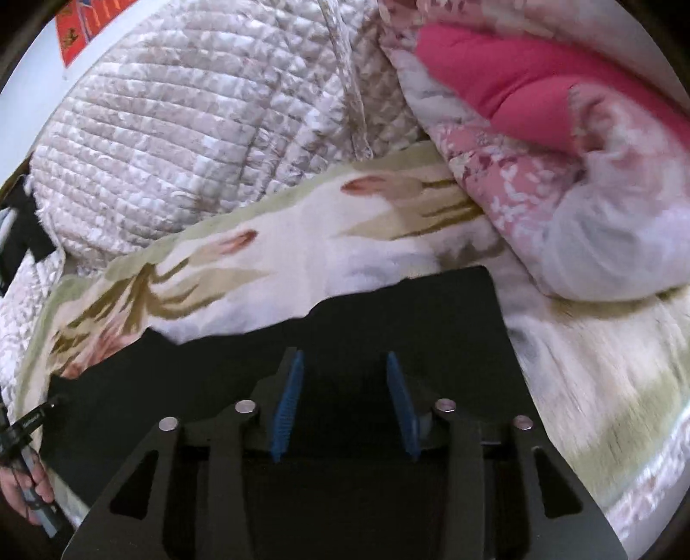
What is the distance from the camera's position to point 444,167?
1.018 feet

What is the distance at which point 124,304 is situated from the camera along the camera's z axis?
0.314 meters

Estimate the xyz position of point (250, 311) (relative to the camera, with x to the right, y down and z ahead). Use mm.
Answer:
(-85, 22, 230)

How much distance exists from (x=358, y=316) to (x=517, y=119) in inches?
8.63

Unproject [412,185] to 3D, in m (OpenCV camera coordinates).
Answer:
(0.082, -0.121, 0.290)

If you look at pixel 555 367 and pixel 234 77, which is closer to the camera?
pixel 555 367

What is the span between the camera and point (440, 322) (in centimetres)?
14.4

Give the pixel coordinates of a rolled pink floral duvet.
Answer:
(561, 129)

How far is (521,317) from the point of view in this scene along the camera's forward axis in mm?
151

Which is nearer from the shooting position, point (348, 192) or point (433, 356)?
point (433, 356)

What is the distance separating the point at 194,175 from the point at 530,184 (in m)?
0.460

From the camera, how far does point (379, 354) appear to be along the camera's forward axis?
141 millimetres

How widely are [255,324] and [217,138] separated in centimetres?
31.2

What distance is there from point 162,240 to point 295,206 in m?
0.264

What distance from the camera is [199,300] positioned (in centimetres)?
25.6

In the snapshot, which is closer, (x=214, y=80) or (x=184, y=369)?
(x=184, y=369)

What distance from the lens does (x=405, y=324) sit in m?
0.150

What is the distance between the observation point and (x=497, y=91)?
0.158 meters
